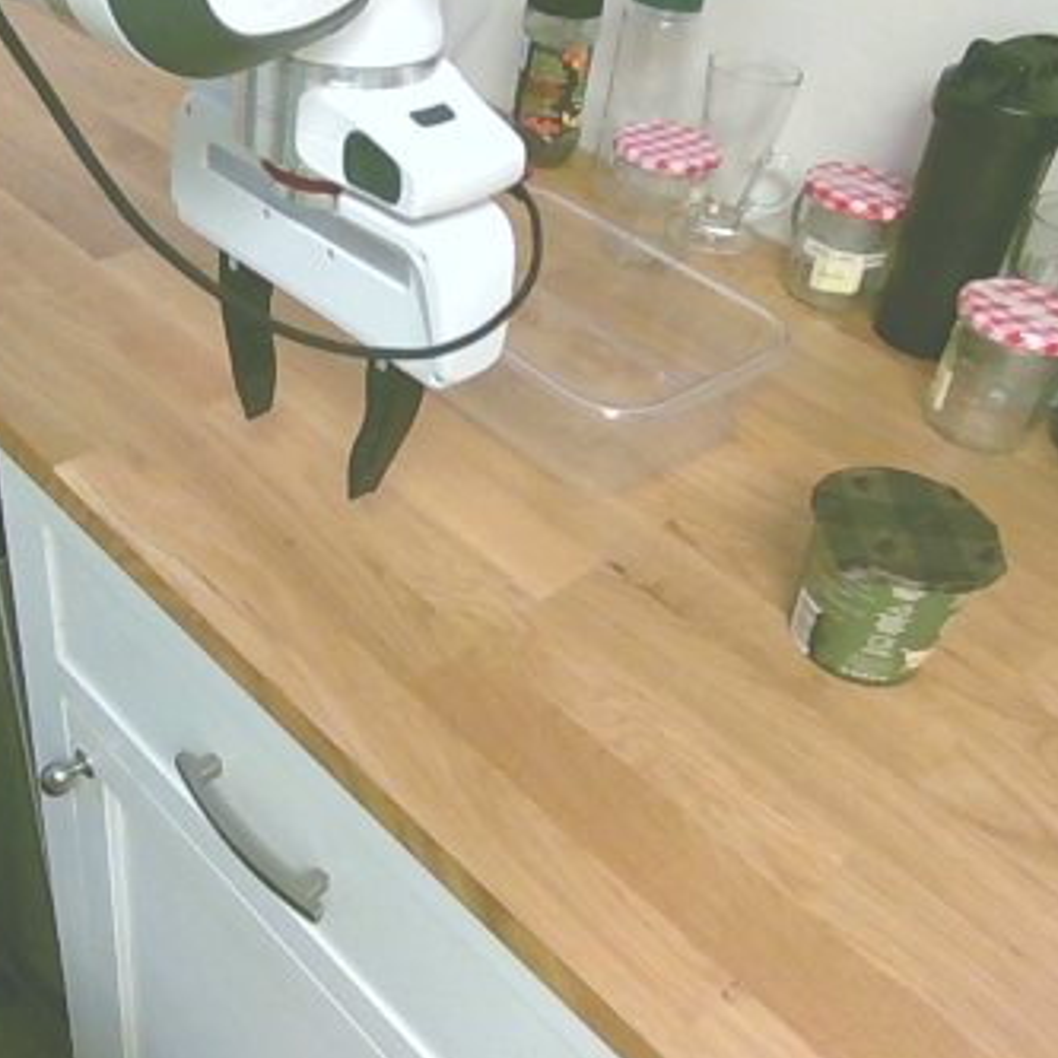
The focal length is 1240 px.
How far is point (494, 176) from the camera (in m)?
0.50
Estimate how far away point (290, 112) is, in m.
0.50
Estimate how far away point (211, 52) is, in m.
0.42
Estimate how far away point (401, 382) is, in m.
0.57
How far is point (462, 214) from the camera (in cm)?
50.8
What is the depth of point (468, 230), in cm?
50.7
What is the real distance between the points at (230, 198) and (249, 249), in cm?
2.5
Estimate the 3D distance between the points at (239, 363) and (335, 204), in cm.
14.0
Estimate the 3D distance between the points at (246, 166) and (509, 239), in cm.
14.0
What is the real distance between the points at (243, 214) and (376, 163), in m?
0.12
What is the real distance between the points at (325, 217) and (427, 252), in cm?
7.3
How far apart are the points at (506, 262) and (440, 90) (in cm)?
7.6
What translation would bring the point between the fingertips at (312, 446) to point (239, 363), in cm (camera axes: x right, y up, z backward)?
-3.8, 4.3, -0.1
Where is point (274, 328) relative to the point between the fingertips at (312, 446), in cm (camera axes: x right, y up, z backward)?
-1.9, 6.1, 0.6
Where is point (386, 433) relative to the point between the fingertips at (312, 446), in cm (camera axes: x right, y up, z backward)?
3.9, 0.5, 5.6
